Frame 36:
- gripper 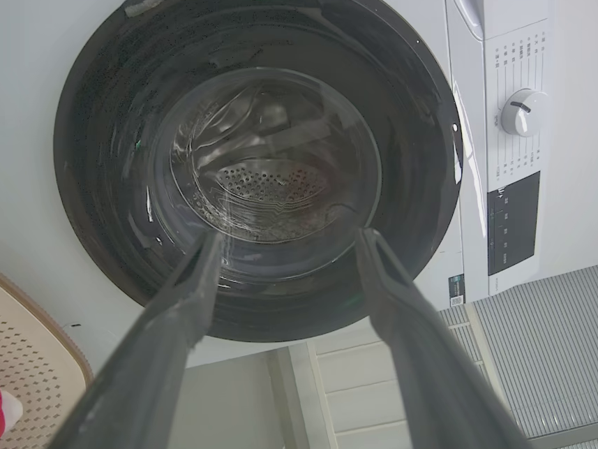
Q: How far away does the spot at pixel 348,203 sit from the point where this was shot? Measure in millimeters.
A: 503
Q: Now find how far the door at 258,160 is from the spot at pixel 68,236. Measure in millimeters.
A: 298
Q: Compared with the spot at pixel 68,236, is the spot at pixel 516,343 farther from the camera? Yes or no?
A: yes
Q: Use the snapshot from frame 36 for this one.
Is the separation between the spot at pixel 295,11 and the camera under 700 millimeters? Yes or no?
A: yes
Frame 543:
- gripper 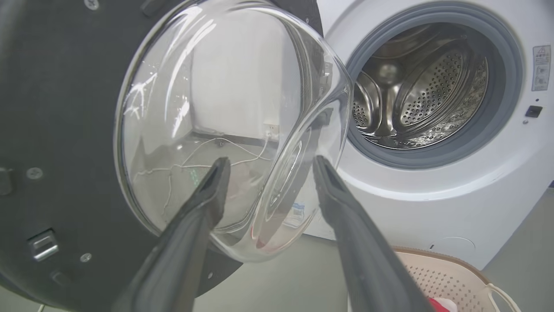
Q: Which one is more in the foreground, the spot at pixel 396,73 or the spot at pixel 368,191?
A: spot at pixel 368,191
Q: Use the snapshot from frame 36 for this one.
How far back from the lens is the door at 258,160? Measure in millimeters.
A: 493
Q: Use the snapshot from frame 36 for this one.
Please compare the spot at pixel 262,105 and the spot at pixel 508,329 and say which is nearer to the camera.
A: spot at pixel 262,105
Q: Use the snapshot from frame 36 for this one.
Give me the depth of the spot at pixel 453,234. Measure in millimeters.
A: 509
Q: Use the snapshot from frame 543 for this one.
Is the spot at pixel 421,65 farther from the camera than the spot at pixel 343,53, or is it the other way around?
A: spot at pixel 421,65
